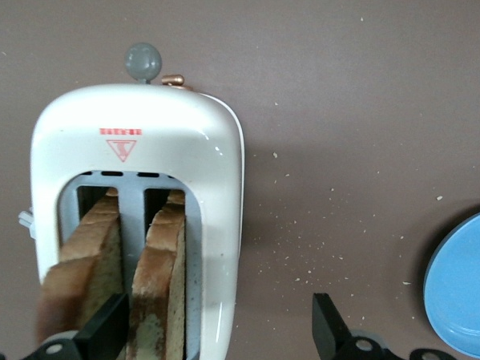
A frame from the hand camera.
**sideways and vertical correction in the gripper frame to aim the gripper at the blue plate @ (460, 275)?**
27.1 centimetres right and 6.6 centimetres down

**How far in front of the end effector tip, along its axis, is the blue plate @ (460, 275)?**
19.8 centimetres

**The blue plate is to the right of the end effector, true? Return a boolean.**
true

